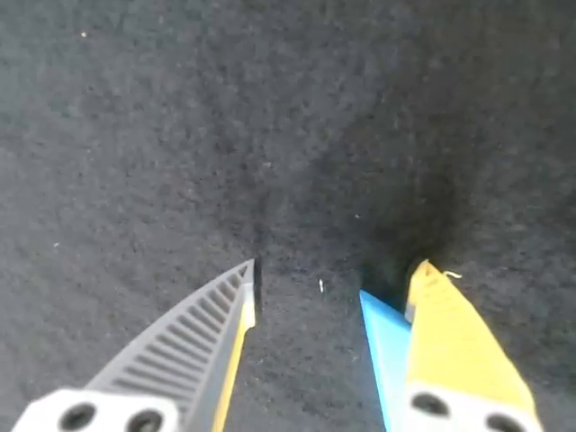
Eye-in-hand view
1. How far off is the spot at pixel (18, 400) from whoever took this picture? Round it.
about 18 cm
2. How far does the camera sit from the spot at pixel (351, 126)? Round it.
about 10 cm
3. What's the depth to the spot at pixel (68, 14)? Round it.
about 11 cm
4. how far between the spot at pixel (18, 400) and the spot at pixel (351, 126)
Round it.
about 18 cm
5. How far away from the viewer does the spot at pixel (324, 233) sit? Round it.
about 12 cm
